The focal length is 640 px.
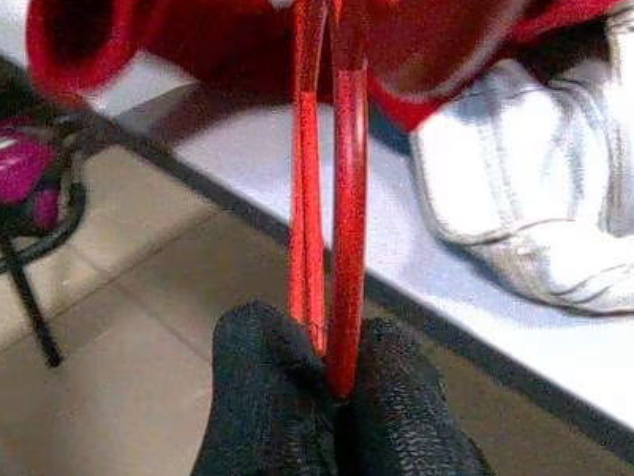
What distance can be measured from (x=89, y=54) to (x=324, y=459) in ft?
0.730

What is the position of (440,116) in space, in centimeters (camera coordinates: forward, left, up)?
(26.7, -4.9, 4.9)

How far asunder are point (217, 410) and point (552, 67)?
0.268 m

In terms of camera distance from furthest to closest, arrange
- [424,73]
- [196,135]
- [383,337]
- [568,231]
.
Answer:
[196,135] > [568,231] > [383,337] > [424,73]

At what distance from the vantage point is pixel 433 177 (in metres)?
0.252

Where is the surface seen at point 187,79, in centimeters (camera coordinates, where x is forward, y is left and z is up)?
(32.6, 6.6, 7.9)

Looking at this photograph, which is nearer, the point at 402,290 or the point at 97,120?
the point at 402,290

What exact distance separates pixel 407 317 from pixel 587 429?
0.066 m

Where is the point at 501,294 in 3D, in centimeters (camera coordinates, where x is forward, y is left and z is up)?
(22.1, -6.2, -2.0)

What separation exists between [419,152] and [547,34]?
10.0 centimetres

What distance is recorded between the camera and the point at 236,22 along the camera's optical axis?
0.969 feet

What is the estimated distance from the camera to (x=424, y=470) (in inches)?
2.35

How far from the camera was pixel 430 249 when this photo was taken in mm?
237

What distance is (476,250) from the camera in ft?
0.732

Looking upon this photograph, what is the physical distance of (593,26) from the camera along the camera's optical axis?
0.299 meters

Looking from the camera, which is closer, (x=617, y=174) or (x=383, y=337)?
(x=383, y=337)

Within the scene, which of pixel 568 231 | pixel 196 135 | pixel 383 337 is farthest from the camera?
pixel 196 135

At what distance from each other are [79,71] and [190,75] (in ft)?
0.284

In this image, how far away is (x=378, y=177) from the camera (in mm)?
266

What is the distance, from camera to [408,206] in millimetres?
254

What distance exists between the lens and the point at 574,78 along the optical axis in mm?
278

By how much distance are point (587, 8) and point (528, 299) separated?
12.5cm

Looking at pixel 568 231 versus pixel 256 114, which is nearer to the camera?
pixel 568 231
